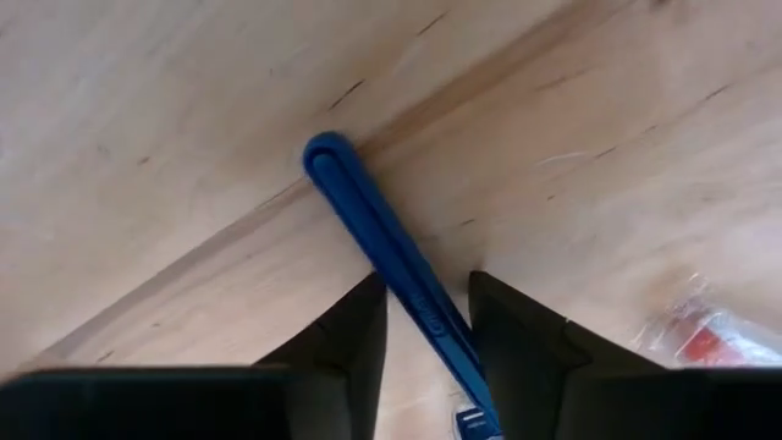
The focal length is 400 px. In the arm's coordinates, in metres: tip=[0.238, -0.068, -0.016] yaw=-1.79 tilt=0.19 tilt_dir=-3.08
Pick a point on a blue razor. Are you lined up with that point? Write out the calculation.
Blue razor: pixel (385, 249)
Where the gripper would land: (430, 292)
Error right in the image ≈ -0.013 m
Error up in the image ≈ 0.021 m
Image right, in the arm's axes = (cos(yaw), sin(yaw)) = (cos(-1.79), sin(-1.79)) = (-0.217, -0.976)
Image up, in the arm's axes = (-sin(yaw), cos(yaw)) = (0.976, -0.217)
Move = error right × image right + error up × image up = -0.013 × (-0.217, -0.976) + 0.021 × (0.976, -0.217) = (0.023, 0.008) m
Target = tip + move = (0.238, -0.068) + (0.023, 0.008) = (0.261, -0.060) m
Distance to move = √(0.023² + 0.008²) = 0.024 m
Lined up (within 0.02 m)? 0.024 ≥ 0.02, so no
